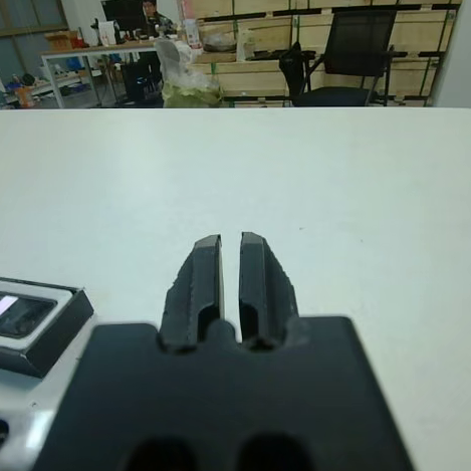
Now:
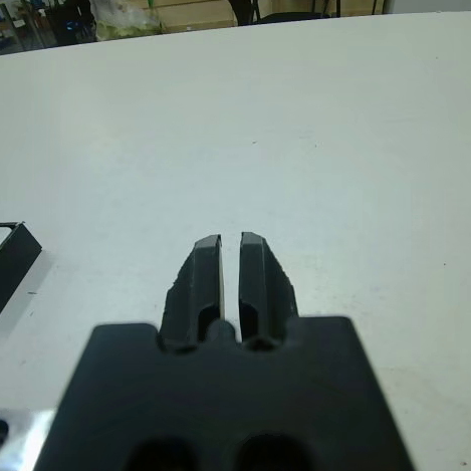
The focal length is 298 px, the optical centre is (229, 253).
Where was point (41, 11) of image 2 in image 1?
[117, 65]
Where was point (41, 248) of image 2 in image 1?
[93, 312]
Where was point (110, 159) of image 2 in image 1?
[165, 226]
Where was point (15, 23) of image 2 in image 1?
[93, 72]
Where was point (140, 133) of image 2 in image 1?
[194, 203]
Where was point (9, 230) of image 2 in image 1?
[70, 295]
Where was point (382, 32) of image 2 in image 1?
[432, 125]
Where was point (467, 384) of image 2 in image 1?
out of view
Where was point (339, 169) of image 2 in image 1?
[385, 270]
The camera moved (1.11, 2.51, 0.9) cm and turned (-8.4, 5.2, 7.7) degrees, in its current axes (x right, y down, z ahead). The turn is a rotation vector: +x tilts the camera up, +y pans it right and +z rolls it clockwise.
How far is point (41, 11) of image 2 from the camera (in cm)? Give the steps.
In image 1: (117, 65)
Lens distortion: too large to triangulate
Depth by eye ≈ 302.0 cm
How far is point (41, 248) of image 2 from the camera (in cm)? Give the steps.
In image 1: (93, 312)
Lens distortion: small
Without the rotation = (93, 312) rotated by (8.4, -5.2, -7.7) degrees = (69, 289)
Shift in y = 289 − 248 = 41 px
Pixels from centre = 289 − 253 = 36 px
Depth = (focal length × move down − pixels from centre × move ahead) ÷ shift = (298 × 2.51 − 36 × 0.9) ÷ 41 = (747.98 − 32.4) ÷ 41 = 715.58 ÷ 41 = 17.5 cm
